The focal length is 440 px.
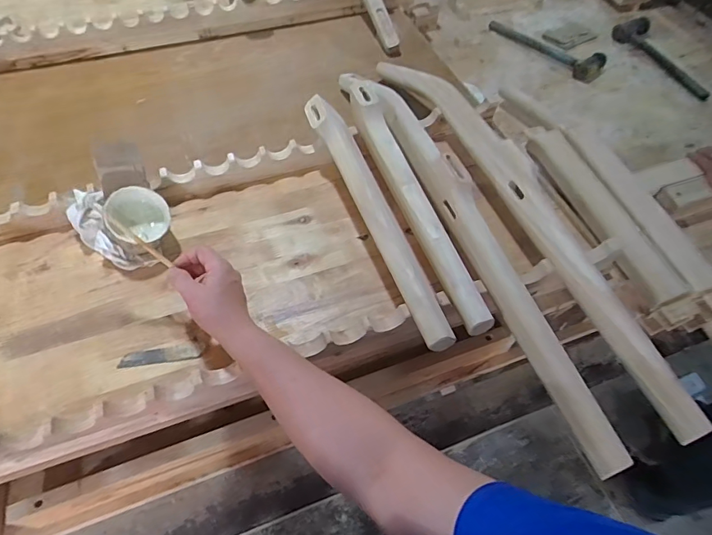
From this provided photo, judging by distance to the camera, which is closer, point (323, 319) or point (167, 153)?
point (323, 319)

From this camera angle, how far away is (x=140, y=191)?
588 mm

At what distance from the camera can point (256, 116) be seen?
0.833 metres

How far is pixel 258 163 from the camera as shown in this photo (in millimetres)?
680

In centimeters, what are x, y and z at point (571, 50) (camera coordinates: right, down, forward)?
(56.9, -57.2, 117.5)

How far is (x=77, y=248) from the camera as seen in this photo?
2.057ft

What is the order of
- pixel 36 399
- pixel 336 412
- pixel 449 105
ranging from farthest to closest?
pixel 449 105 > pixel 36 399 > pixel 336 412

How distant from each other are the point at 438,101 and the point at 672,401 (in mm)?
528

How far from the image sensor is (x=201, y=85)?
0.887 meters

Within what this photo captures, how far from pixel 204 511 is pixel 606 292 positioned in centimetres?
60.1

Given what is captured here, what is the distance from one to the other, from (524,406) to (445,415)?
13.4 centimetres

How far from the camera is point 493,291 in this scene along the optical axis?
1.745 ft

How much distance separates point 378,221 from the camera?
56.3cm

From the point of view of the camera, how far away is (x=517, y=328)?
0.499m

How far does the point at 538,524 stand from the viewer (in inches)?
10.99

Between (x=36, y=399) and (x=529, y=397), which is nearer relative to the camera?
(x=36, y=399)

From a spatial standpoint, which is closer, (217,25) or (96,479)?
(96,479)

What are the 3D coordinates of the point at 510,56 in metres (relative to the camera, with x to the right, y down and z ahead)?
(0.400, -0.546, 1.150)

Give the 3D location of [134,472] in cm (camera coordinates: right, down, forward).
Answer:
(-28.9, 26.7, 57.9)

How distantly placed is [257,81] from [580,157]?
24.75 inches

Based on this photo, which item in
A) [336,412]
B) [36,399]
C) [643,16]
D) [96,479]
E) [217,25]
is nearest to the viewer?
[336,412]

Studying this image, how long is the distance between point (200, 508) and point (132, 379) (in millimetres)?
237

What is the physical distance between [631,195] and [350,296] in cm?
46.2
